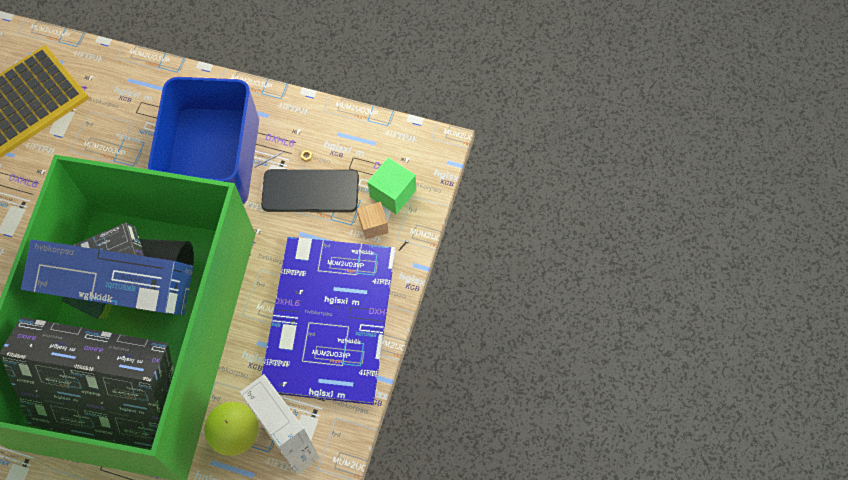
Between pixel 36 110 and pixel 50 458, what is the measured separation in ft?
1.846

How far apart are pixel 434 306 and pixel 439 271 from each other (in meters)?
0.081

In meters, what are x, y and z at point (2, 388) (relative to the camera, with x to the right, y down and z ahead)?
(-0.565, 0.199, 1.383)

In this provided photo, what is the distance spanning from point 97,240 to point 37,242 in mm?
86

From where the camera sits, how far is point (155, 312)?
151.5 centimetres

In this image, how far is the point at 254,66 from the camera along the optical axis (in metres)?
2.439

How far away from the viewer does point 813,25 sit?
2.454 meters

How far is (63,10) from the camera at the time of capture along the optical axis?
2.516 metres

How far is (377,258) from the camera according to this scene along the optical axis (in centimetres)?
153.1

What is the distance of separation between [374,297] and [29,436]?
50.0cm

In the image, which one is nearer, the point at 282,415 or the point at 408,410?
the point at 282,415

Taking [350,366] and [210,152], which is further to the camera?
[210,152]

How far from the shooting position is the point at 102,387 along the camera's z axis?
1323 millimetres

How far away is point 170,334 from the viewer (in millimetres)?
1500

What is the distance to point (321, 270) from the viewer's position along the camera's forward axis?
1.525 m

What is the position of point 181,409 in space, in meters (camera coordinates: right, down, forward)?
(-0.315, 0.220, 1.338)

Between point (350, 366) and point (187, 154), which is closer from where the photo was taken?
point (350, 366)
